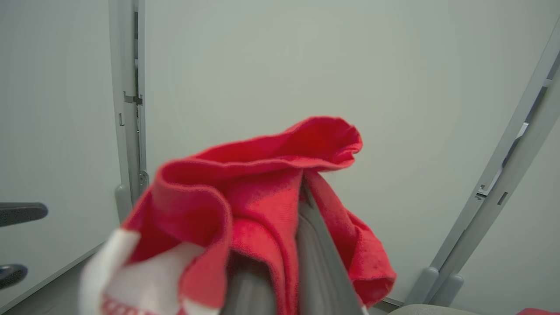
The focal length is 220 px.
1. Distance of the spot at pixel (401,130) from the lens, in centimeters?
~51 cm
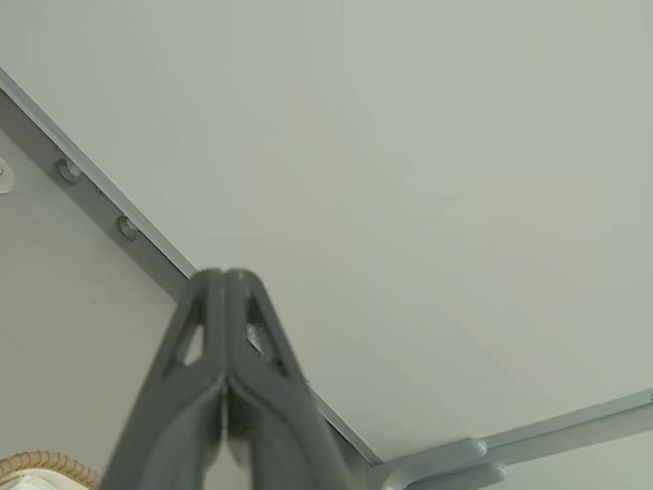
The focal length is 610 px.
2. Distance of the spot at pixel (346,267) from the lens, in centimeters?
~75 cm
